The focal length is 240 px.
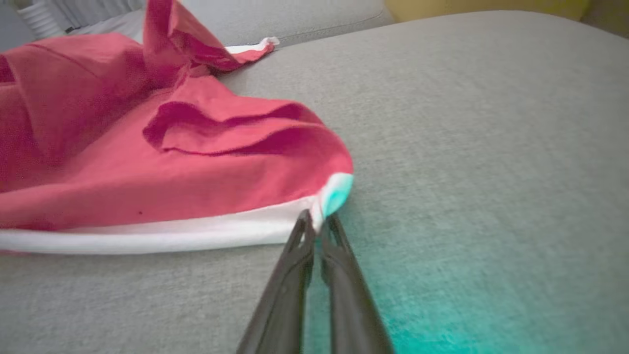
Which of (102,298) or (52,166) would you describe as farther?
(52,166)

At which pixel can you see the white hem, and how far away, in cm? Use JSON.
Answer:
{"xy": [197, 236], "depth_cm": 10.8}

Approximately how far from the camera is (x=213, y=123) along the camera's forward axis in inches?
5.12

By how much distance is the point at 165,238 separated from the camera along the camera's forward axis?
10.8 cm

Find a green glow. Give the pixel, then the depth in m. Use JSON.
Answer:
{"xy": [417, 305], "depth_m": 0.084}

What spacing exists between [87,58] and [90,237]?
13.7cm

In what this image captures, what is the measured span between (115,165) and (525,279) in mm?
208

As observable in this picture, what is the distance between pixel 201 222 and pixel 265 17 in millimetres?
436

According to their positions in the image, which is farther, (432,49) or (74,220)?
(432,49)

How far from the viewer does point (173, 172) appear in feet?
0.367

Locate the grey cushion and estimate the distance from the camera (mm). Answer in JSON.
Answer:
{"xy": [491, 122], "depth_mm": 132}

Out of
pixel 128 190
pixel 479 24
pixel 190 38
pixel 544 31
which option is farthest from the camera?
pixel 479 24

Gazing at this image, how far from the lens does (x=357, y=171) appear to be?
0.401 ft

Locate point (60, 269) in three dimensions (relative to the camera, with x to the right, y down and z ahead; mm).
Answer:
(-122, 35, 110)

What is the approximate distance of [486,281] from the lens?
0.086 m

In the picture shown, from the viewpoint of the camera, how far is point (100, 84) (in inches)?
6.72

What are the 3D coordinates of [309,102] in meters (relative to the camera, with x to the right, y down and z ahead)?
(-0.004, -0.065, 0.166)

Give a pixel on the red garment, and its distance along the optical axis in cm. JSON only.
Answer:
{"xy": [186, 166], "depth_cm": 11.3}

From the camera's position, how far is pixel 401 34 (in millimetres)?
235

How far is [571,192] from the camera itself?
0.102m

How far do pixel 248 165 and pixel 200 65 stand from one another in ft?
0.483
